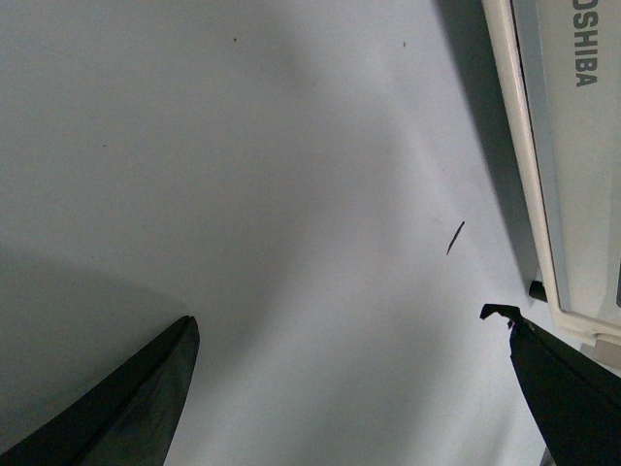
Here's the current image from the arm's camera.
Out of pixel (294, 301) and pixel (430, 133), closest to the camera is pixel (294, 301).
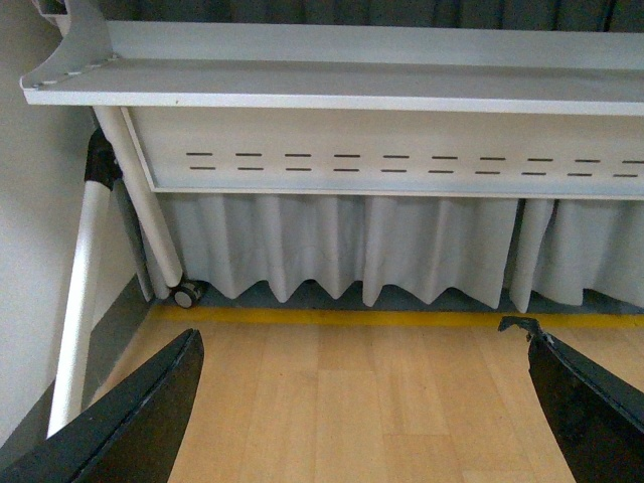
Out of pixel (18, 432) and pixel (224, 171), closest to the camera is pixel (18, 432).
